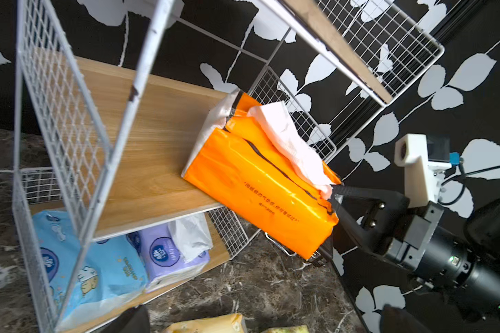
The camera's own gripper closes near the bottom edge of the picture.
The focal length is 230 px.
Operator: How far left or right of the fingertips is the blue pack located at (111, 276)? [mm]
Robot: left by 208
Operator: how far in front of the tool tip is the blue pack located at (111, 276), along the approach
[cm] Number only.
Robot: 16.0
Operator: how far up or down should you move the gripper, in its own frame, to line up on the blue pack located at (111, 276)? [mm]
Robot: down by 149
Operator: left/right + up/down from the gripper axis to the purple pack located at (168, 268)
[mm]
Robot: left by 147, then down by 165
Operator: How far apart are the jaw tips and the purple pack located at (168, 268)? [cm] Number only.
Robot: 29.2
